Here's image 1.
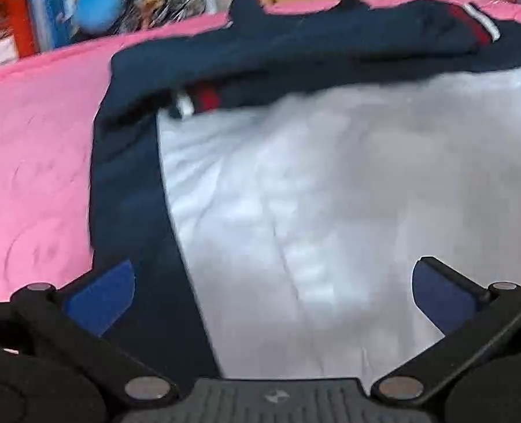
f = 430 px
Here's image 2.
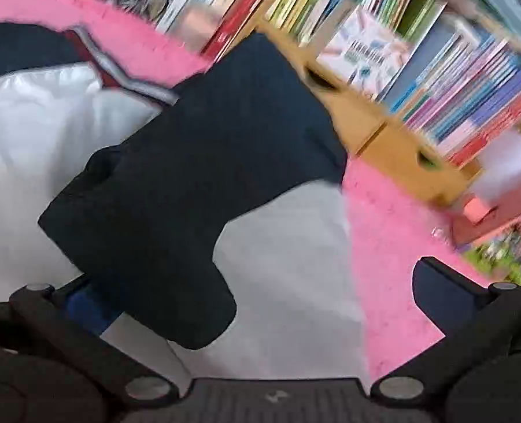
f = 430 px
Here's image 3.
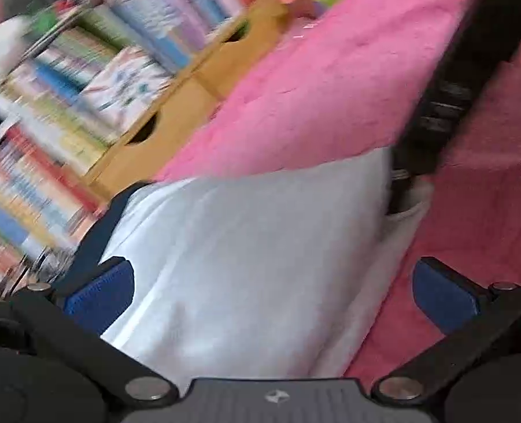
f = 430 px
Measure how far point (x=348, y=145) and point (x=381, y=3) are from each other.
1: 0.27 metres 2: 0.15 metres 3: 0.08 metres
1

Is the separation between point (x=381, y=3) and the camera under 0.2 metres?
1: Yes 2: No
2

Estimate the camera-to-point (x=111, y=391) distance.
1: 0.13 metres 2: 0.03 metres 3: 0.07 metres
3

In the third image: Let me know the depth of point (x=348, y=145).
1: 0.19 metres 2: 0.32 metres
2

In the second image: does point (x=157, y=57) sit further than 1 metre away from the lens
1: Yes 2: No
2

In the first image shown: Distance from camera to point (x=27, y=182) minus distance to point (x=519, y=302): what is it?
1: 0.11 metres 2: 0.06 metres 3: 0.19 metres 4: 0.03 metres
3

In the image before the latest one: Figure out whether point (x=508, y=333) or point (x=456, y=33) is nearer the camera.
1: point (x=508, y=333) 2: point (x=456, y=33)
1

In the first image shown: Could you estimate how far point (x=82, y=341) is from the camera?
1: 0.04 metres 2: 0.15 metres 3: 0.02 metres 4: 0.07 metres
4

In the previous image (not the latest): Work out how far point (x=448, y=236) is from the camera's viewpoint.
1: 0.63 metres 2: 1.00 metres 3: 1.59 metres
1

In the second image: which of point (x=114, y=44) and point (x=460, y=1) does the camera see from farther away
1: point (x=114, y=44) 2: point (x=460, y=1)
2

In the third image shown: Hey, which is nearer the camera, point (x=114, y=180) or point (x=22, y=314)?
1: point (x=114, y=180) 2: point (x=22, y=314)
2

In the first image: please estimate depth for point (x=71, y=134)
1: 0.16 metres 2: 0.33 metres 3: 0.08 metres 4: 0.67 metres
2

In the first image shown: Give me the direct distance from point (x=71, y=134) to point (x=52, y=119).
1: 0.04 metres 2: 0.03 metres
1

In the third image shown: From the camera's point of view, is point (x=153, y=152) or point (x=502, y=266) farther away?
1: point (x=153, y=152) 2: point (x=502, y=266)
1

